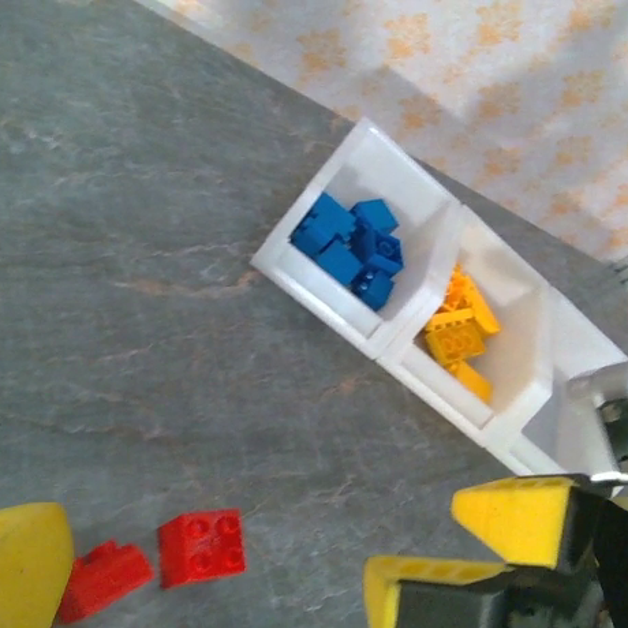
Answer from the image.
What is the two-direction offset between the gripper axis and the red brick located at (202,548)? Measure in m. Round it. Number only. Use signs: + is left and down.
+0.06, +0.14
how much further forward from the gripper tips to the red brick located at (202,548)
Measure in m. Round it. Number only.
0.12
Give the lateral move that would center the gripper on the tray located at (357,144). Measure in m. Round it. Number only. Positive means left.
-0.02
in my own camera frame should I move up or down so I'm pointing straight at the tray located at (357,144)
up
